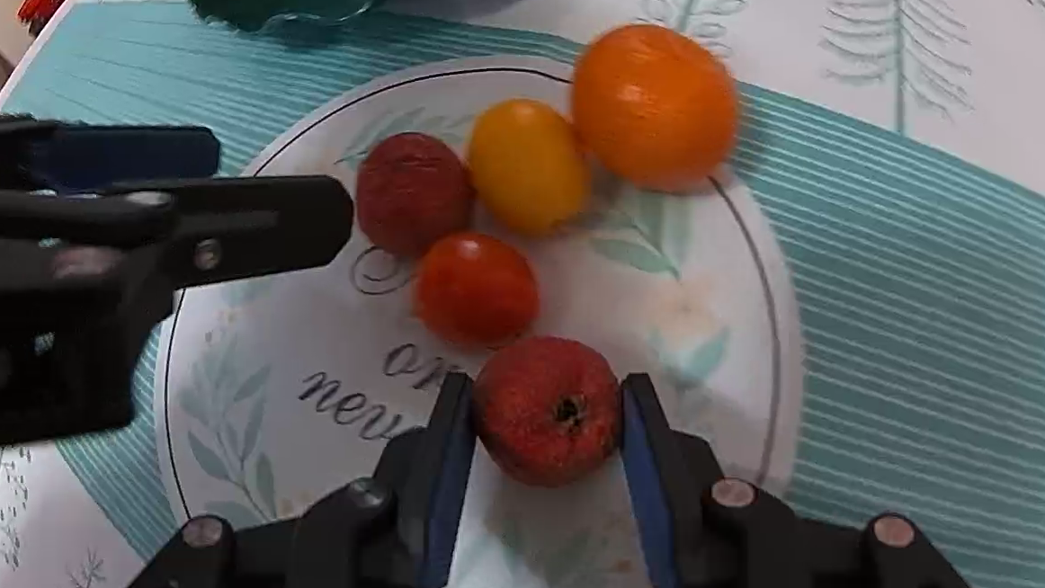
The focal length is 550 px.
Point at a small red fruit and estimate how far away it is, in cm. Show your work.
Pixel: (546, 396)
Edge pixels: (475, 411), (620, 411)
Apparent span = 620 - 475 = 145 px
Physical span ≈ 3.0 cm
Depth = focal length · physical span / apparent span = 550 · 3.0 / 145 = 11.4 cm
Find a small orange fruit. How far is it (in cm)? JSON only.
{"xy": [656, 107], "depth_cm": 12.2}
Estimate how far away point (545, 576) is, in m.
0.12
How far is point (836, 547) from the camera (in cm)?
6.7
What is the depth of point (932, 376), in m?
0.12
